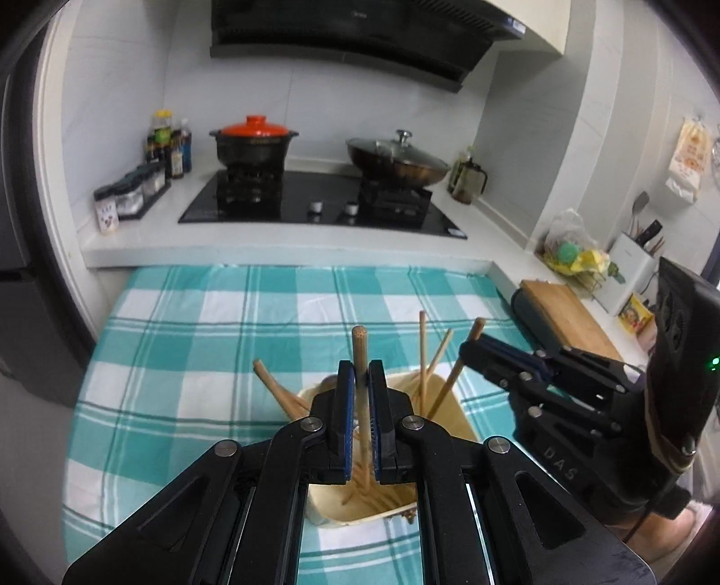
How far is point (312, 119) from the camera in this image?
2.819 feet

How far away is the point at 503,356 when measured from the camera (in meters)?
0.133

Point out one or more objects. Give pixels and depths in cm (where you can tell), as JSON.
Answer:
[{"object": "red-lidded pot", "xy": [254, 141], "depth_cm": 57.9}, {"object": "lidded wok", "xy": [398, 157], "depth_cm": 64.9}, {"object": "teal checked cloth", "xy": [202, 342], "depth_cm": 38.7}, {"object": "wooden cutting board", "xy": [566, 315], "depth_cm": 51.5}, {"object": "cream utensil box", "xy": [454, 413], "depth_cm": 25.2}, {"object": "black hob", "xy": [314, 202]}]

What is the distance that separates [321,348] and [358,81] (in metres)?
0.939

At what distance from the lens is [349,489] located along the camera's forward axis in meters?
0.264

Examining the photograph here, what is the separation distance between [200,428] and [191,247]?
14.25 inches

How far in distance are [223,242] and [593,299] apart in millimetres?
1080

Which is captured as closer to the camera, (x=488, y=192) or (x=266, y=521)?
(x=266, y=521)

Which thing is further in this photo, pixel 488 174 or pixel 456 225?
pixel 488 174

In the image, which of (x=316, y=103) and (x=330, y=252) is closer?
(x=330, y=252)

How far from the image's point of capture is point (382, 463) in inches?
2.57

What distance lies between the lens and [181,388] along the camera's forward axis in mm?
319

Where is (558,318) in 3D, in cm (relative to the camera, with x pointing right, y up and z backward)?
(44.2, -4.6, -49.5)

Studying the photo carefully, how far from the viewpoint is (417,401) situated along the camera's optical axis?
0.892 feet

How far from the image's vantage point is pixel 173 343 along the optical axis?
0.370 m

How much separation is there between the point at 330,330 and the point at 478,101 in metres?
1.132

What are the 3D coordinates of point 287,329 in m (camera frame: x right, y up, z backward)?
(-0.116, -0.052, -0.449)

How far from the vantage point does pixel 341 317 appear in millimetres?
492
